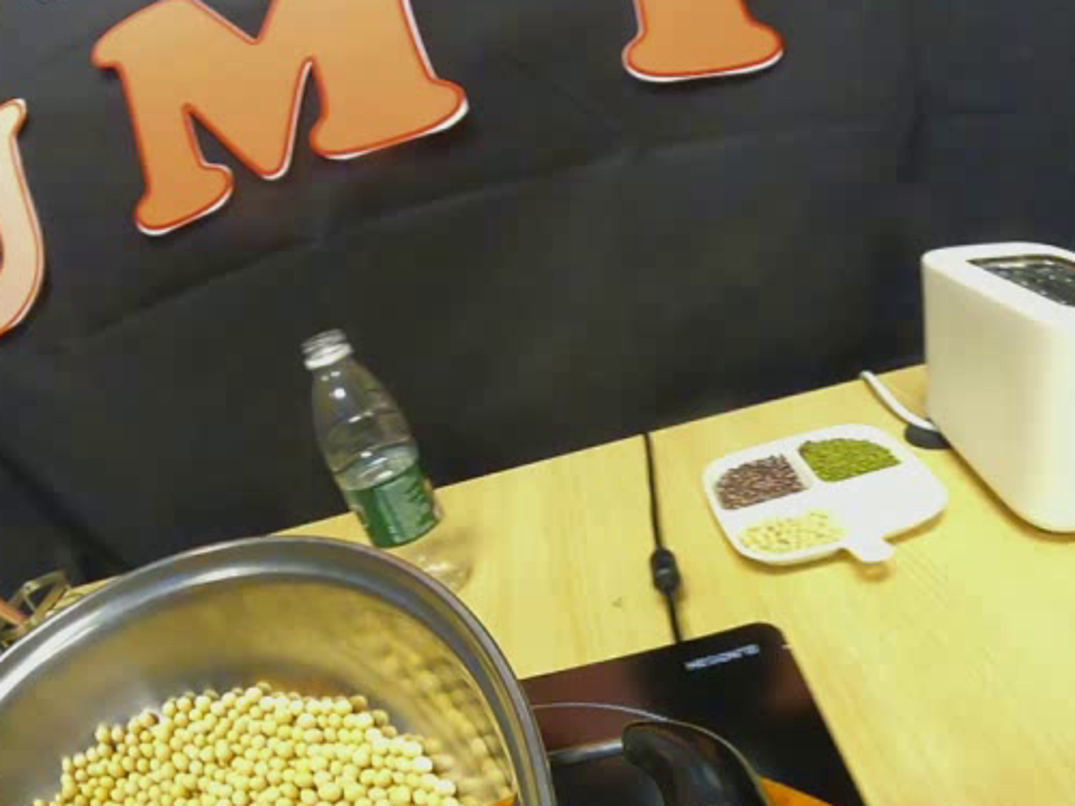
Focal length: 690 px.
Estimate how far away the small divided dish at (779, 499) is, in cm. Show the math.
Real span: about 17.3 cm
Edges: (706, 497), (943, 491)
Span in the image = sqrt((943 - 706)^2 + (497 - 491)^2) = 237 px
Distance from the camera = focal length * real span / span in the image = 690 * 17.3 / 237 = 50.4 cm
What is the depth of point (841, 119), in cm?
59.2
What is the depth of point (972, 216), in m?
0.65
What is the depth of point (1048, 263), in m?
0.40
